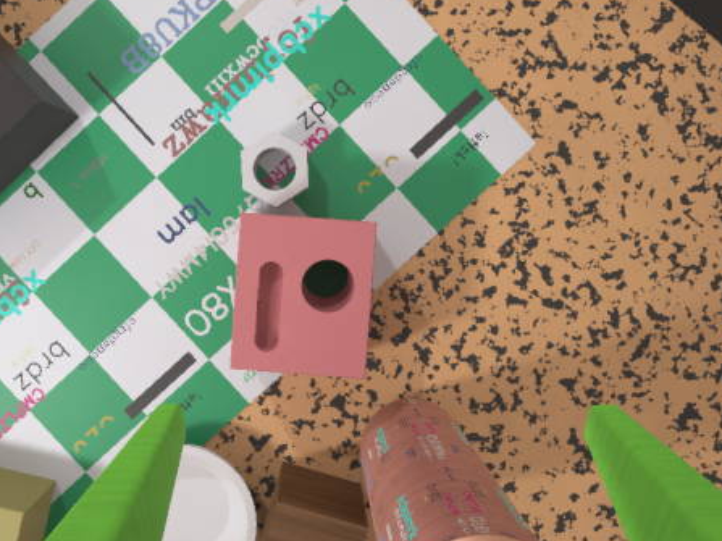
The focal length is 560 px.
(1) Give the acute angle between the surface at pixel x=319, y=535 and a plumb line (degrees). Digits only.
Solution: 90
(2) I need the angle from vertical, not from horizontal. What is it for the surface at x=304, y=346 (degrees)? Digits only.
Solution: 90
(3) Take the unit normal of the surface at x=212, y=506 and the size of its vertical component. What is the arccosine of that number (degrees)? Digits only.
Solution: 0
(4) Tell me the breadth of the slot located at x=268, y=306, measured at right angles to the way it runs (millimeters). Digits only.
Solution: 10
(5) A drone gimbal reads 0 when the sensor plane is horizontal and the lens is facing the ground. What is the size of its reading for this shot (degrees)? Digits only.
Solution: 7
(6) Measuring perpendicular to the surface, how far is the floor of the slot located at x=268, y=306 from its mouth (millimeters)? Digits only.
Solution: 7
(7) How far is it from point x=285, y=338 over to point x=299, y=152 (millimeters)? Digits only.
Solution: 90
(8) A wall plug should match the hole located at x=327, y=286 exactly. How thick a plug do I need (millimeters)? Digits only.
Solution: 23
